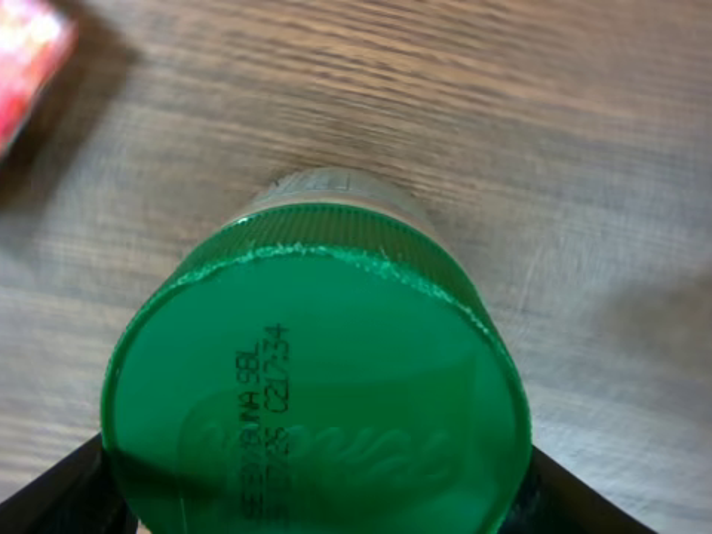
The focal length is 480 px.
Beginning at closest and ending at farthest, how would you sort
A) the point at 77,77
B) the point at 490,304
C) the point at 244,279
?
the point at 244,279, the point at 77,77, the point at 490,304

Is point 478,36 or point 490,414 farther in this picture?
point 478,36

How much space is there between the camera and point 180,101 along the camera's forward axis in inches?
5.34

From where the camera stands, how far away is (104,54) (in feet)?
0.426

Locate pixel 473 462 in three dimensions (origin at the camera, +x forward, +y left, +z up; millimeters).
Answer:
(73, -17, -29)

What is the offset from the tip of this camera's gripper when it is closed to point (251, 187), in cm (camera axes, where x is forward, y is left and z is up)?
(5.0, 2.3, 5.9)

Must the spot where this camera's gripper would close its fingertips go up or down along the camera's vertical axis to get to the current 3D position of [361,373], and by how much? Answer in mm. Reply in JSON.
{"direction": "up", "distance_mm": 20}

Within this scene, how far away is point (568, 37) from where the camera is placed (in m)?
0.144

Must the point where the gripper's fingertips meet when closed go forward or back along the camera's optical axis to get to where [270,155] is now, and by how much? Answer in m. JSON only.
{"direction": "forward", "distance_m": 0.048}

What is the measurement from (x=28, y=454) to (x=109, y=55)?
140 mm

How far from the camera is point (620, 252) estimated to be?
164 millimetres

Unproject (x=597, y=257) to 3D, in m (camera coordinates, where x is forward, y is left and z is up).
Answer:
(0.163, -0.078, 0.003)

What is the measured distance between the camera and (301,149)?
0.470ft

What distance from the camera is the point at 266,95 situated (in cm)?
13.8

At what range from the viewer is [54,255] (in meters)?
0.144

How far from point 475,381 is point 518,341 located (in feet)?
0.351

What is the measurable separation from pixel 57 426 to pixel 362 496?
13.8 centimetres

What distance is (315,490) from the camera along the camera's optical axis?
7.4 centimetres

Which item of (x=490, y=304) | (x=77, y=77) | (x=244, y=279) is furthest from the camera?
(x=490, y=304)

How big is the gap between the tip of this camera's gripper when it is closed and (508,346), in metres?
0.096

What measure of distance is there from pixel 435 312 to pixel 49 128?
13.0 cm

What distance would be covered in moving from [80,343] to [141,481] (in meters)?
0.100

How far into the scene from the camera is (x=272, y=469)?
0.072m

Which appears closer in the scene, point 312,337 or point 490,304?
point 312,337

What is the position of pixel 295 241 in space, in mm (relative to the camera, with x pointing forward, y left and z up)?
(65, 8, 3)

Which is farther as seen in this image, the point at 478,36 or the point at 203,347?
the point at 478,36

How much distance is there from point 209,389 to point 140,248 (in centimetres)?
9.4
